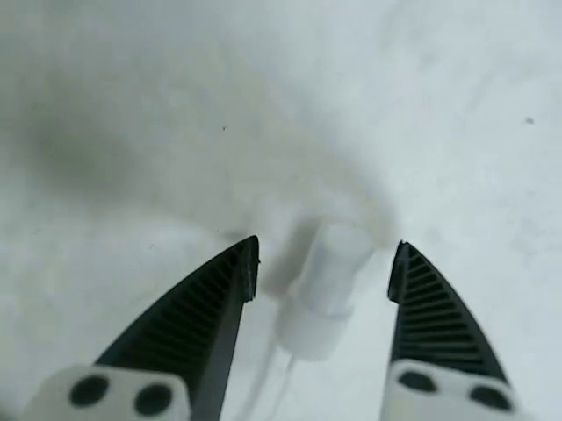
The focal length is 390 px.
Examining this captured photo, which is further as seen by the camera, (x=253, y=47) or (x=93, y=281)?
(x=93, y=281)

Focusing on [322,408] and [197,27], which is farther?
[322,408]

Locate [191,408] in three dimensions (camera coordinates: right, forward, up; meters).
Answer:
(-0.017, 0.071, -0.035)

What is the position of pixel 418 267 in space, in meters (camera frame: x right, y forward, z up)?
(0.036, 0.112, -0.016)

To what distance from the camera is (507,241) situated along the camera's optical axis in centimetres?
12.4

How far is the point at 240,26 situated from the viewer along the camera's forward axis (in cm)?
9.9

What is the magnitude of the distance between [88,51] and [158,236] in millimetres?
56

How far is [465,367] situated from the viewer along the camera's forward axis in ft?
0.262

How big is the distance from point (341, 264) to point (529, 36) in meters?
0.081

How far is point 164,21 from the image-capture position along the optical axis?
0.326 feet

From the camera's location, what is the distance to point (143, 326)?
88 millimetres

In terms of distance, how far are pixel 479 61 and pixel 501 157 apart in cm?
2.8

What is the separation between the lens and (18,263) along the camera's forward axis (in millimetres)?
133

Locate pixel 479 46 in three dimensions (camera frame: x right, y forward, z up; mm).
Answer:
(48, 100, 41)

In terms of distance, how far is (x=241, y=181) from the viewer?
11.8 cm

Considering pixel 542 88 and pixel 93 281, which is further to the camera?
pixel 93 281

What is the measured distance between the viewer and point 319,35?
10.0 centimetres

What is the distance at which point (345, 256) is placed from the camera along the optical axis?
129 millimetres

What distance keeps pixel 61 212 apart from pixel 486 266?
0.136 meters

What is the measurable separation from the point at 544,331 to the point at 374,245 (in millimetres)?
72

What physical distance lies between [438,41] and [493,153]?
0.035 meters
